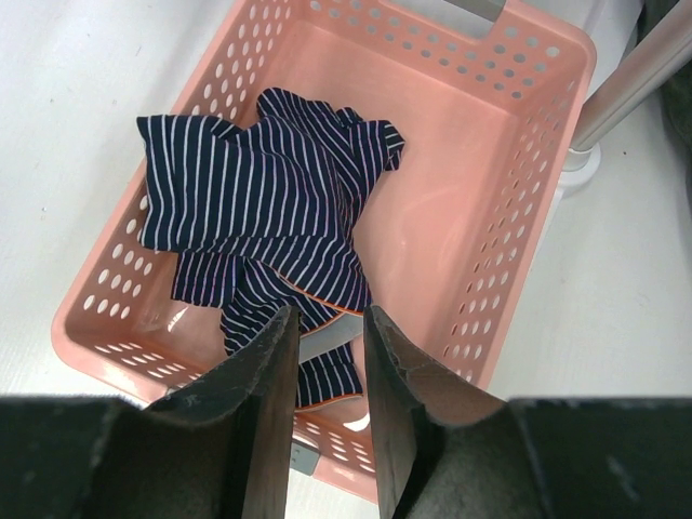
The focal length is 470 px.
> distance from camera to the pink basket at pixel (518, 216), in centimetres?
28
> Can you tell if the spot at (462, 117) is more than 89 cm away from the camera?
no
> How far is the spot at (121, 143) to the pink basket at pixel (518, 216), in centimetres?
27
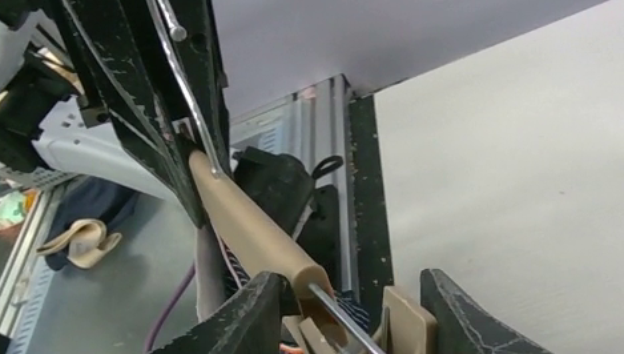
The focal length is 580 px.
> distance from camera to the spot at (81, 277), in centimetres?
81
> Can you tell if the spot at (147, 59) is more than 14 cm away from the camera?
yes
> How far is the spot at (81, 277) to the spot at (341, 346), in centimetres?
74
